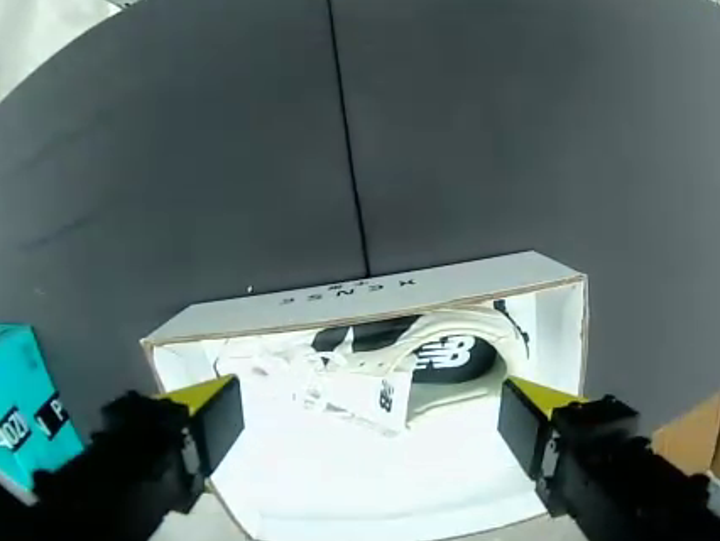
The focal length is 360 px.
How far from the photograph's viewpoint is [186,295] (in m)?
0.367

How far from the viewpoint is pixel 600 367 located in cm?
35.8

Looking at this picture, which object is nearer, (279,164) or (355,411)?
(355,411)

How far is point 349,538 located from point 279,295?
30.3 centimetres

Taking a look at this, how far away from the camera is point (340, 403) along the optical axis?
26.6 centimetres

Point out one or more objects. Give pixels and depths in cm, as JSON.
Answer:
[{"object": "shoe", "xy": [401, 357], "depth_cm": 25.5}]

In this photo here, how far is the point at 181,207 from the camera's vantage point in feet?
1.130

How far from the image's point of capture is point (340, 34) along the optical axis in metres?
0.296

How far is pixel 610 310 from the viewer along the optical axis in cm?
34.2

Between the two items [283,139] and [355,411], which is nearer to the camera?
[355,411]

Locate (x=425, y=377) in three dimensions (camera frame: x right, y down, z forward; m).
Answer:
(0.060, 0.100, 0.316)

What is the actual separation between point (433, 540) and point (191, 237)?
0.432 m

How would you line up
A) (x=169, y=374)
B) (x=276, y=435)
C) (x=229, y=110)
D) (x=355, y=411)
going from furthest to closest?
(x=276, y=435) > (x=229, y=110) > (x=169, y=374) > (x=355, y=411)

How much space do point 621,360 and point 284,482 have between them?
1.502ft

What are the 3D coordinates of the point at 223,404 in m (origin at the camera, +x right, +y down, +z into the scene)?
(-0.040, 0.040, 0.095)

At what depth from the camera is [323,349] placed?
28.5 centimetres

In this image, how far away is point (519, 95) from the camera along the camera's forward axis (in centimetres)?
29.9

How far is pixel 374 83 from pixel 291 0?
0.135m
